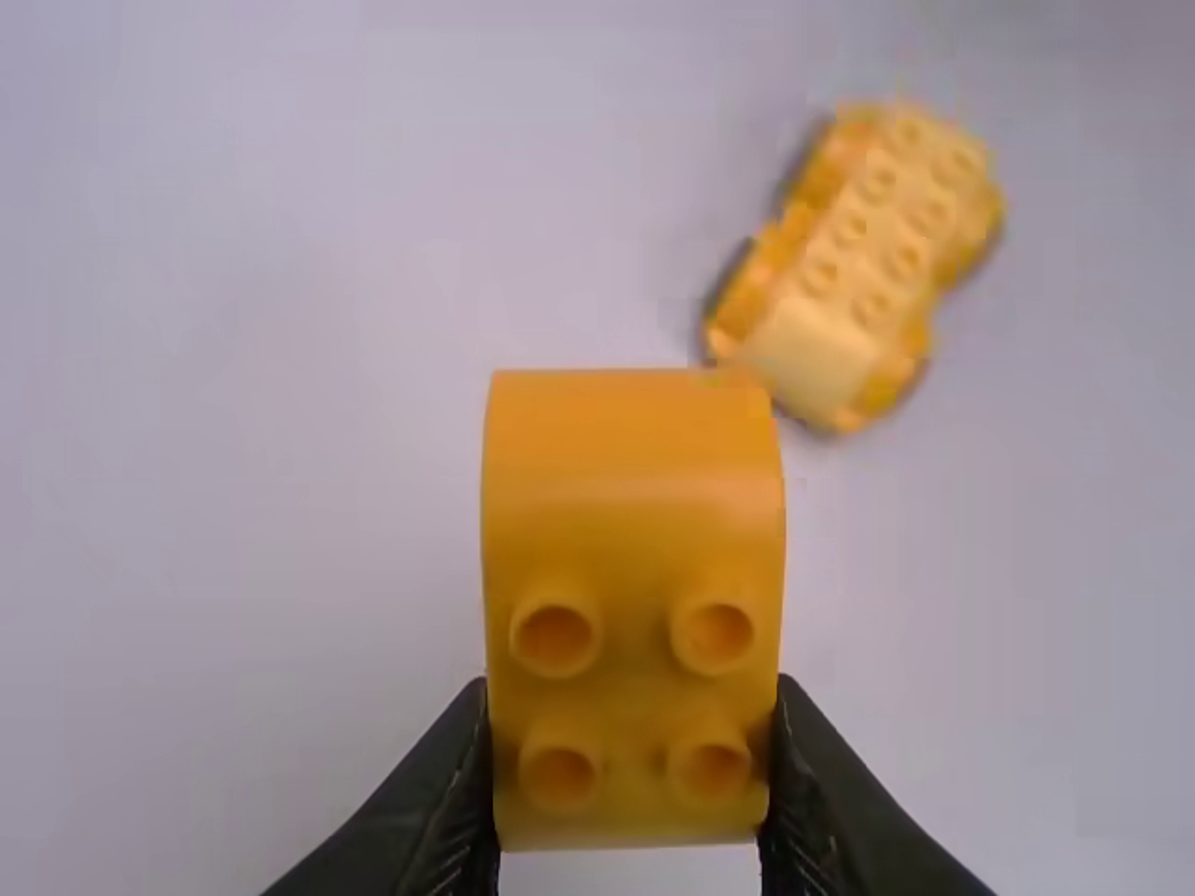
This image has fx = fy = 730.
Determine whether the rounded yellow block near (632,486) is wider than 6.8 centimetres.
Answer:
nope
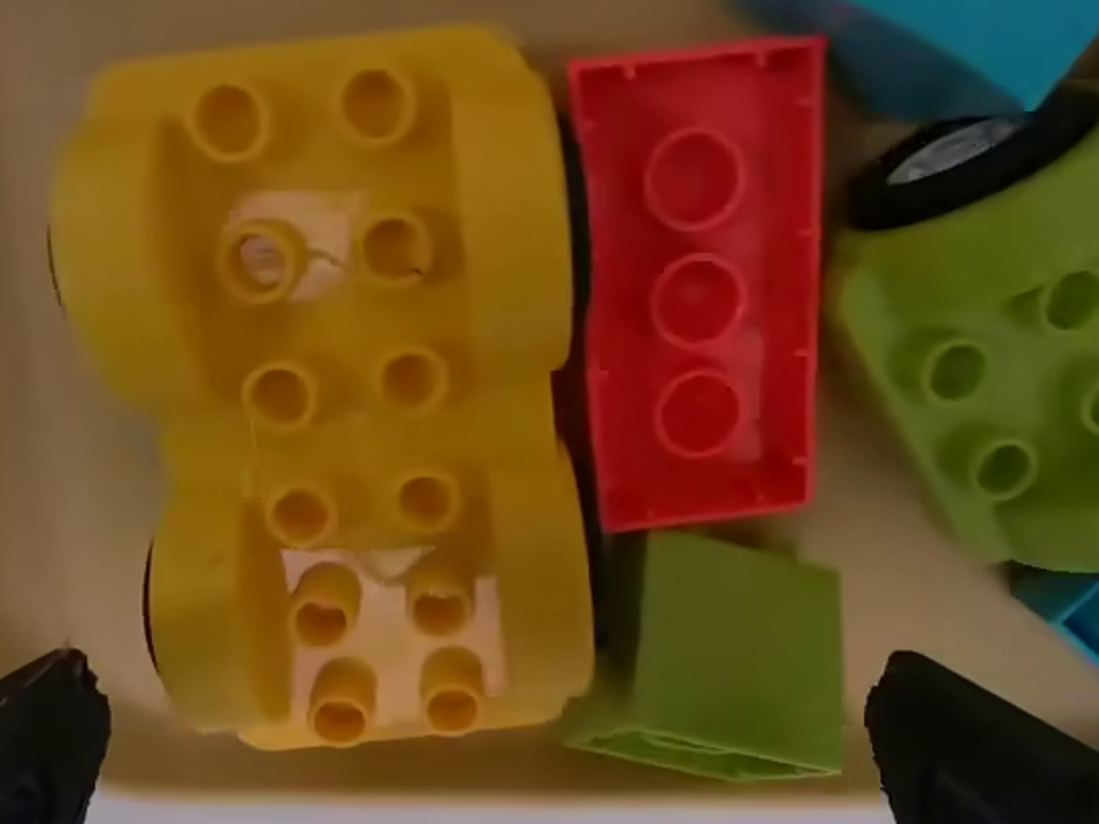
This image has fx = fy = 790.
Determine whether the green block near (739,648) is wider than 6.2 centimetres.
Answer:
nope
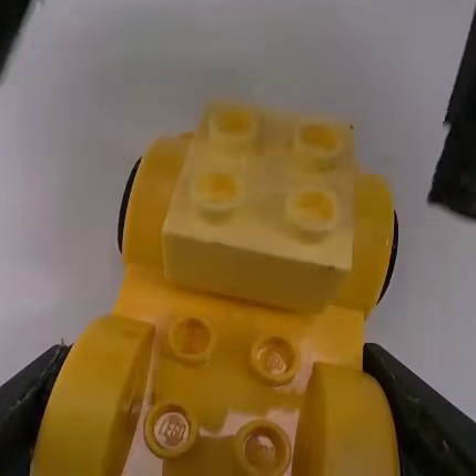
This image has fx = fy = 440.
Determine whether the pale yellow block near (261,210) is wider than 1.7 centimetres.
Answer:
yep
